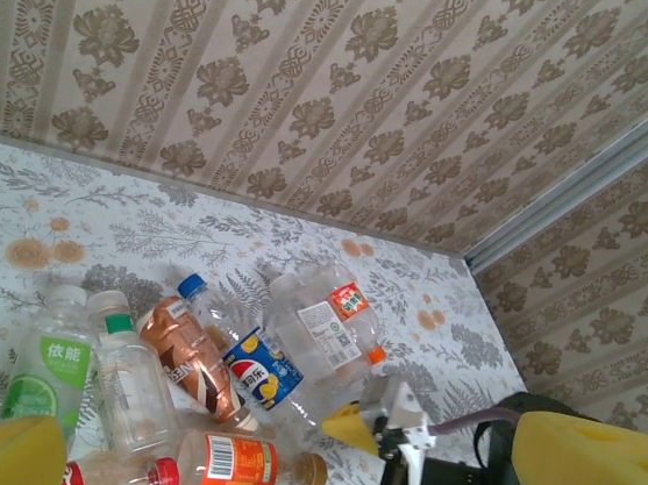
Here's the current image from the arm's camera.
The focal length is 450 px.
If the robot picked up the red label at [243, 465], which way would it have to carry it in the image to reach the blue-labelled bottle, down or up?
Up.
From what you can see, is the blue-labelled bottle narrow enough to fit between fingers opened to 0.031m? Return a boolean.
False
